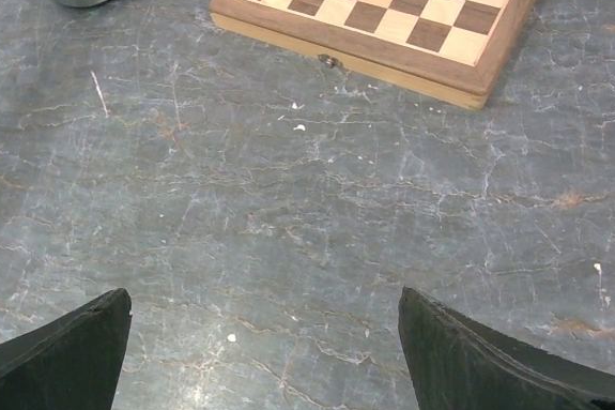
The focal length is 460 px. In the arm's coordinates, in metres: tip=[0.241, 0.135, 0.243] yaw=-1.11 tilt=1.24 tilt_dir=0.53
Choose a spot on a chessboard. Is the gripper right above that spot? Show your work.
Chessboard: at (420, 36)
Going straight down, the gripper lands at: (330, 364)
Offset right in the image: about 0.098 m
Offset up in the image: about 0.278 m
Image right, in the arm's axes = (cos(yaw), sin(yaw)) = (cos(-1.11), sin(-1.11)) = (0.445, -0.896)
Image up, in the arm's axes = (-sin(yaw), cos(yaw)) = (0.896, 0.445)
Move = offset right * image right + offset up * image up = 0.098 * (0.445, -0.896) + 0.278 * (0.896, 0.445) = (0.293, 0.036) m
New position = tip + move = (0.241, 0.135) + (0.293, 0.036) = (0.534, 0.171) m
Length of the move = sqrt(0.293^2 + 0.036^2) = 0.295 m
Lined up (within 0.02 m)? 0.295 >= 0.02, so no
